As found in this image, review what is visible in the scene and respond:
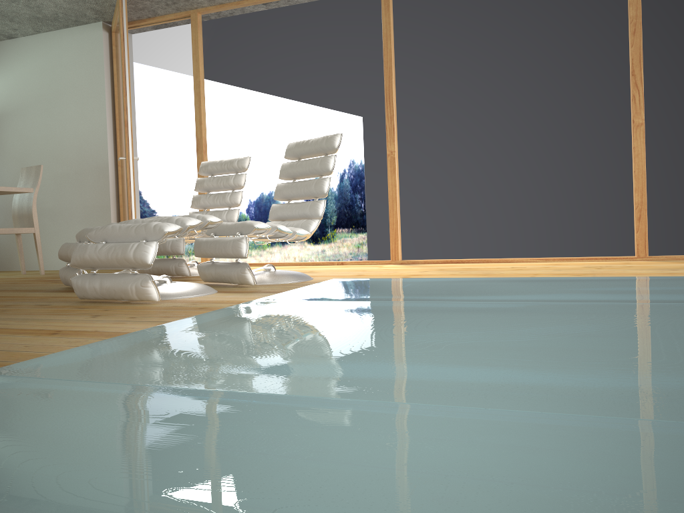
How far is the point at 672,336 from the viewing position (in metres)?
1.63

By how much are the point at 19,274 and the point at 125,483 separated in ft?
18.6

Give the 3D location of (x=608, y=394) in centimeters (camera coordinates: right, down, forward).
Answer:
(50, 29, 112)

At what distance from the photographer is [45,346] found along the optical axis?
1.84 m

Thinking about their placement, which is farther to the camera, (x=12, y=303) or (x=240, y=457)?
(x=12, y=303)

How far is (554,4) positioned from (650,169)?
145 cm

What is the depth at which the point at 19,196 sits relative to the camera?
5548 mm

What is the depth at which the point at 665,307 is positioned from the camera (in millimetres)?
2133

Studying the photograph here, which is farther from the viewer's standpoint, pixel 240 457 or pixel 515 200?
pixel 515 200

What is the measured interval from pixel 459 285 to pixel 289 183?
60.7 inches

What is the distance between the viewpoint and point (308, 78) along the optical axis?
17.2ft

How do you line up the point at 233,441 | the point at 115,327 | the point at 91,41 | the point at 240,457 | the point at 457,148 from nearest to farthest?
1. the point at 240,457
2. the point at 233,441
3. the point at 115,327
4. the point at 457,148
5. the point at 91,41

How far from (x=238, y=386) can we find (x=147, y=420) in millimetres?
246

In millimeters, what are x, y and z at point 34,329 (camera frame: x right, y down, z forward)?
(-1136, 336, 2186)

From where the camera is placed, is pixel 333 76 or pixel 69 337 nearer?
pixel 69 337

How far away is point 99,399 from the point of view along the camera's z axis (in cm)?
121

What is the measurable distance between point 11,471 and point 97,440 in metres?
0.14

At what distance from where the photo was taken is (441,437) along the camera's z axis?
0.93 metres

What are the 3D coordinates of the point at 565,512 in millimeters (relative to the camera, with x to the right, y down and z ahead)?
(254, 312, 674)

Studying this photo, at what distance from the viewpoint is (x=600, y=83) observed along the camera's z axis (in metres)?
4.45

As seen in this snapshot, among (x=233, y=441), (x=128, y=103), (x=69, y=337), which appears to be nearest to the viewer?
(x=233, y=441)

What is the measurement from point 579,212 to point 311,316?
3023 millimetres

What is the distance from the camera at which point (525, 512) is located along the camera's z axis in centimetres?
68
